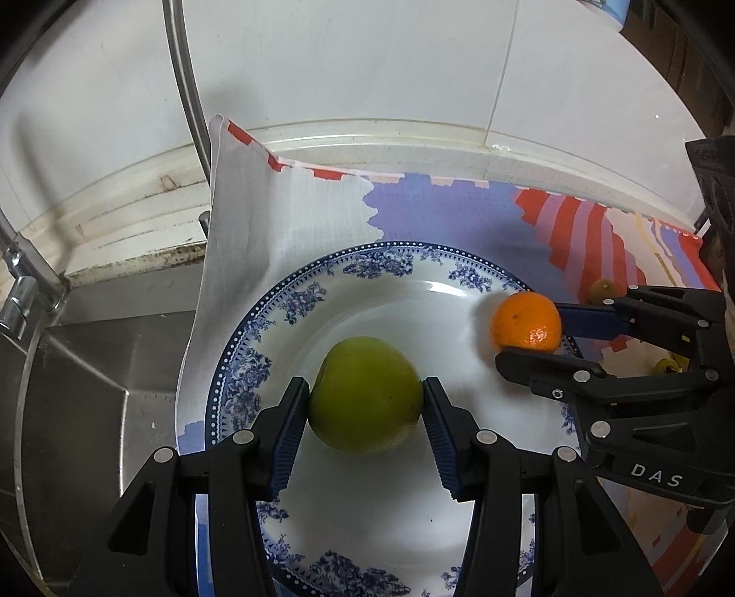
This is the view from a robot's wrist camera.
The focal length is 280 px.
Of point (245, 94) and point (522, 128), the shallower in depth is point (245, 94).
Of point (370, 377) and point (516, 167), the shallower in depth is point (370, 377).
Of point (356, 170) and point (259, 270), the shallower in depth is point (259, 270).
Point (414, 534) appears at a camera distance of 103 mm.
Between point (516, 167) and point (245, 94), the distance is 264 mm.
